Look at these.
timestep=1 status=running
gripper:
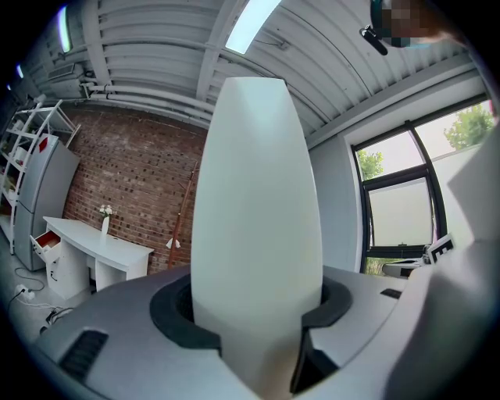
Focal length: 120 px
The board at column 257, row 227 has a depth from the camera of 0.07 m.
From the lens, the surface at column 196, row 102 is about 1.17 m away.
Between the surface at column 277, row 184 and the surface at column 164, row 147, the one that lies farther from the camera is the surface at column 164, row 147.
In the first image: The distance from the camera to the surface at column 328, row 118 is 1.39 m.
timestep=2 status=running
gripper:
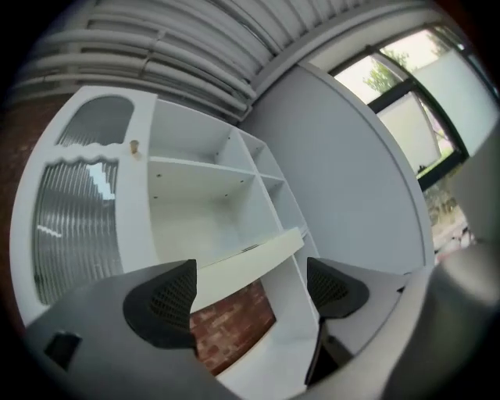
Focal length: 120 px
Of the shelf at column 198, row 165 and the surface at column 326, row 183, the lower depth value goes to the shelf at column 198, row 165.
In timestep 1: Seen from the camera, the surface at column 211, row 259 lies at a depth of 0.06 m.
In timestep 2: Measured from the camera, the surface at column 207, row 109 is 1.04 m away.
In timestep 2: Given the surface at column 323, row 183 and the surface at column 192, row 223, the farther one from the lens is the surface at column 323, row 183.
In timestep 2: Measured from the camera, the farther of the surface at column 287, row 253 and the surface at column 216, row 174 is the surface at column 216, row 174.
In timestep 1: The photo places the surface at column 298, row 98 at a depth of 1.25 m.
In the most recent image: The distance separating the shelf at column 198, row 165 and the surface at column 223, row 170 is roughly 0.09 m.
